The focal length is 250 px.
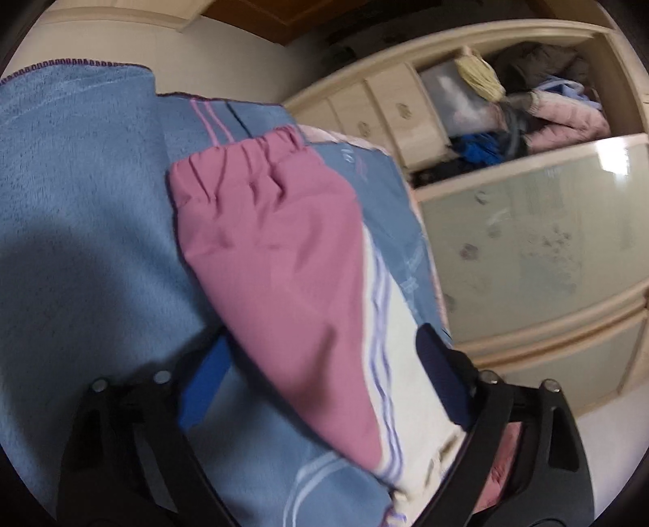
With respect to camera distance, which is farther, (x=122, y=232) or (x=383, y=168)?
(x=383, y=168)

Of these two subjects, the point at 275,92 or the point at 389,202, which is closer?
the point at 389,202

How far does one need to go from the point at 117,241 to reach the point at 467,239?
1044mm

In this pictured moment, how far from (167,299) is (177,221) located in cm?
4.1

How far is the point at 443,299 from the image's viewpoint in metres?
1.02

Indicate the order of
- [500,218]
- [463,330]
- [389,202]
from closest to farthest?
[389,202] < [500,218] < [463,330]

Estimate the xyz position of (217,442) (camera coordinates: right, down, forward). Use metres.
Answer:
(-0.056, 0.096, 0.096)

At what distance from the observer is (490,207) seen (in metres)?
0.80

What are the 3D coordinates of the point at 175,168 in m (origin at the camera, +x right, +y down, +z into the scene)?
(-0.079, -0.048, 0.110)

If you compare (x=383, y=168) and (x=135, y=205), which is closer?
(x=135, y=205)

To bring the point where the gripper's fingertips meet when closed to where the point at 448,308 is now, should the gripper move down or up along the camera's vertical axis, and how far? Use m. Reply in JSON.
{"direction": "down", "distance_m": 0.191}

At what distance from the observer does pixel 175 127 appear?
123mm

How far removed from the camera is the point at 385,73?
2.654 ft

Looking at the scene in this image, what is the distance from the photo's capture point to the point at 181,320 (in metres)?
0.10

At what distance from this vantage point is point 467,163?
0.77 m

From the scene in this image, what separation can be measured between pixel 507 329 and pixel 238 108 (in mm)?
1281

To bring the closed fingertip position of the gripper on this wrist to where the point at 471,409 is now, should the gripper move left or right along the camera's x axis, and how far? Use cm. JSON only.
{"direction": "right", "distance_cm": 5.1}

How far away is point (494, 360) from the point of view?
1.02 meters

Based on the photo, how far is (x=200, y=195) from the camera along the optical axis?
0.12 meters

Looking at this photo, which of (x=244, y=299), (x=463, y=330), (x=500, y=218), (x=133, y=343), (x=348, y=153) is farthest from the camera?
(x=463, y=330)

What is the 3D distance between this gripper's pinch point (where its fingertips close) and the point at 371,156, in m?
0.48

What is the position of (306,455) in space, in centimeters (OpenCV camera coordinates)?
(-1.3, 14.3, 14.1)

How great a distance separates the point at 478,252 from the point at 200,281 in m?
1.03

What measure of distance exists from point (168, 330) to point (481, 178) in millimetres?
1006

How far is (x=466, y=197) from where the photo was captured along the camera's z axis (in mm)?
831

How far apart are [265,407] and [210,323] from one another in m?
0.06

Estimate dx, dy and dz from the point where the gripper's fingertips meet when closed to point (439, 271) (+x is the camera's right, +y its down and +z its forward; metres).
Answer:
(0.484, 0.018, 0.856)
